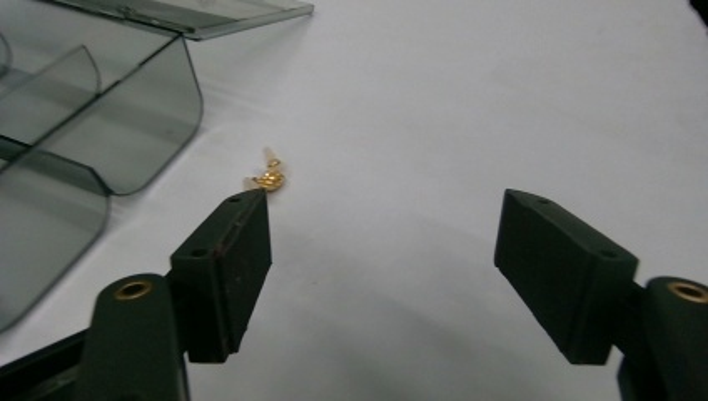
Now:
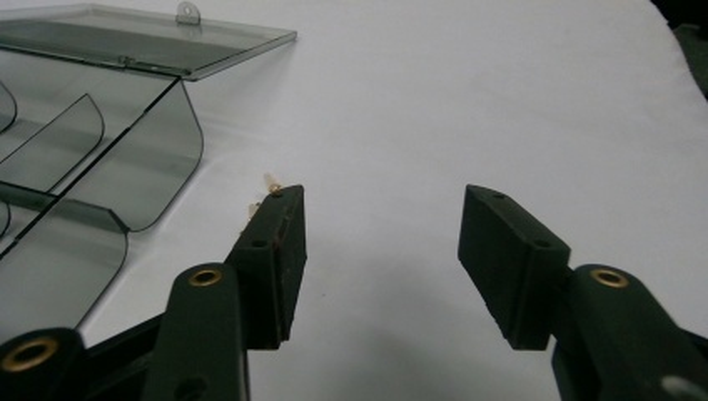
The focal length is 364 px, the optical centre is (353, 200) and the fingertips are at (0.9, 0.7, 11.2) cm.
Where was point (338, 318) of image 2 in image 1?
[327, 309]
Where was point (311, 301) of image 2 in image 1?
[298, 289]
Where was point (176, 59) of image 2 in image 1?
[181, 17]
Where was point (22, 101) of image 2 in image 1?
[17, 48]
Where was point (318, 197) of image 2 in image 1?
[319, 179]
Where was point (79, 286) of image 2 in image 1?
[52, 248]
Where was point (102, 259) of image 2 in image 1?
[79, 222]
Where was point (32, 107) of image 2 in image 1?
[28, 57]
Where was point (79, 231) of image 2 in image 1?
[55, 188]
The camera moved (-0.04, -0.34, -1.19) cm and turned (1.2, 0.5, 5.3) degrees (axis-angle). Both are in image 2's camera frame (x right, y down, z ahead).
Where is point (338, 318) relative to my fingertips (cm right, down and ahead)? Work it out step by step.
In image 1: (327, 309)
Lens distortion: small
Without the rotation = (327, 309) rotated by (-1.2, -0.5, -5.3) degrees = (334, 320)
Parallax in x = 334 - 338 = -4 px, too small to triangulate
Depth ≈ 13.4 cm
Right of the camera = (x - centre x) * depth / focal length = (338 - 353) * 13.4 / 364 = -0.6 cm
Down from the camera = (y - centre y) * depth / focal length = (318 - 200) * 13.4 / 364 = 4.3 cm
From the fingertips = (right, down, depth) - fingertips = (-0.6, 4.3, 13.4) - (0.9, 0.7, 11.2) = (-1.5, 3.6, 2.2) cm
Between the fingers? no
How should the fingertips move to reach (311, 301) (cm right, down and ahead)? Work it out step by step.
In image 1: (298, 289)
Lens distortion: small
Without the rotation = (298, 289) rotated by (-1.2, -0.5, -5.3) degrees = (303, 302)
Parallax in x = 303 - 311 = -8 px, too small to triangulate
Depth ≈ 13.8 cm
Right of the camera = (x - centre x) * depth / focal length = (311 - 353) * 13.8 / 364 = -1.6 cm
Down from the camera = (y - centre y) * depth / focal length = (301 - 200) * 13.8 / 364 = 3.8 cm
From the fingertips = (right, down, depth) - fingertips = (-1.6, 3.8, 13.8) - (0.9, 0.7, 11.2) = (-2.5, 3.1, 2.6) cm
Between the fingers? no
